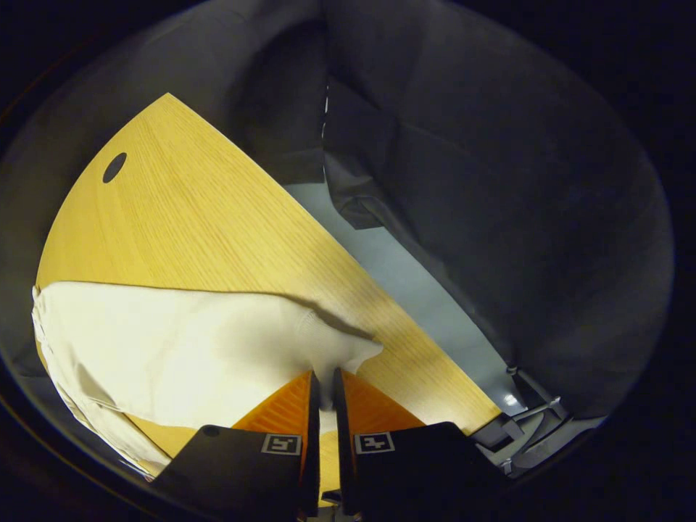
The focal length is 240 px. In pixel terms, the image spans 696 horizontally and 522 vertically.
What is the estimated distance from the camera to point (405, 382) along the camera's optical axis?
14.8cm

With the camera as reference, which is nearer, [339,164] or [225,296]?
[225,296]

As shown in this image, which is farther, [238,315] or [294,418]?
[238,315]

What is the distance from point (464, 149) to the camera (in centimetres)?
36.7

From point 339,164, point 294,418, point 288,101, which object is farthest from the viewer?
point 339,164

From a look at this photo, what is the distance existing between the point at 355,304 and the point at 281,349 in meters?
0.063

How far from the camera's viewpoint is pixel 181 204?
0.171 meters

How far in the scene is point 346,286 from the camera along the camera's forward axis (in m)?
0.159

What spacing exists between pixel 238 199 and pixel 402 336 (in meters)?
0.174

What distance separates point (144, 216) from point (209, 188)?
9.2 centimetres

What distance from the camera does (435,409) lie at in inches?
5.63

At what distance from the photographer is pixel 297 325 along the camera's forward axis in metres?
0.149

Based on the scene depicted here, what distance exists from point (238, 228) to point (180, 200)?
8.0 centimetres

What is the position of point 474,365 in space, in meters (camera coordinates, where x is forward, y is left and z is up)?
(1.028, -0.716, -0.640)

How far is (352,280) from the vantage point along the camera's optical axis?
159 mm

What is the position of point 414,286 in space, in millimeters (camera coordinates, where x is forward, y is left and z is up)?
(1136, -336, -140)

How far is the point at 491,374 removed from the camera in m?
0.994

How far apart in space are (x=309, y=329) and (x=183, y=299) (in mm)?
110

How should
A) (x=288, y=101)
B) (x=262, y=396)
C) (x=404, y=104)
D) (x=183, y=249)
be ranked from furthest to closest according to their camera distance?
(x=288, y=101)
(x=404, y=104)
(x=183, y=249)
(x=262, y=396)

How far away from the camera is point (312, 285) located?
6.26 inches

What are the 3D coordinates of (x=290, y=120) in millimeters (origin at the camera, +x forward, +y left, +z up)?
(628, 178, 534)

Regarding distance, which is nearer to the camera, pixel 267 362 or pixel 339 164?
pixel 267 362

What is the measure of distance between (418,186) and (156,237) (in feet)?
2.037
